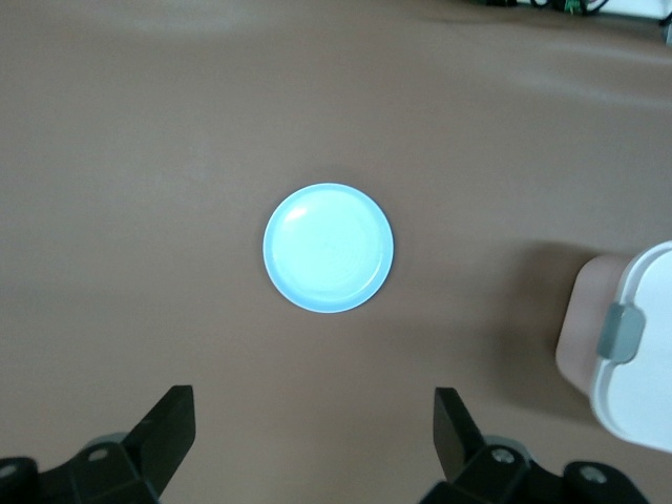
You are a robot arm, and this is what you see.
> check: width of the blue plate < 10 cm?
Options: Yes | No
No
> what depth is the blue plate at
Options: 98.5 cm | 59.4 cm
59.4 cm
